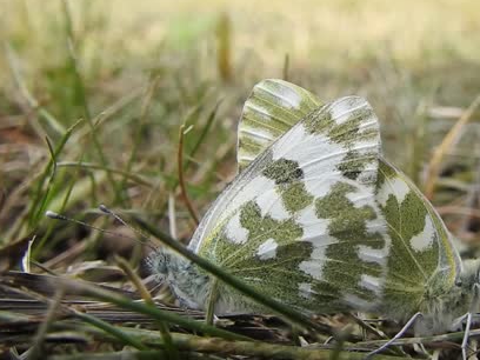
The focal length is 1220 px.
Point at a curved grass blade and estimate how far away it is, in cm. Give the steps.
Position in the image: (230, 278)
Endpoints: (100, 207), (331, 334)
Size in pixels = √((331 − 100)² + (334 − 207)²) = 264 px
True size ≈ 1.9 cm
Depth = focal length × true size / size in pixels = 1220 × 1.9 / 264 = 8.8 cm
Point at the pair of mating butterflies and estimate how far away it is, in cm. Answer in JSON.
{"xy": [326, 221], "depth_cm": 10.5}
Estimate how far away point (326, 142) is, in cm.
10.6
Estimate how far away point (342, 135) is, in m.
0.105
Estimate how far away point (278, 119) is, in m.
0.112
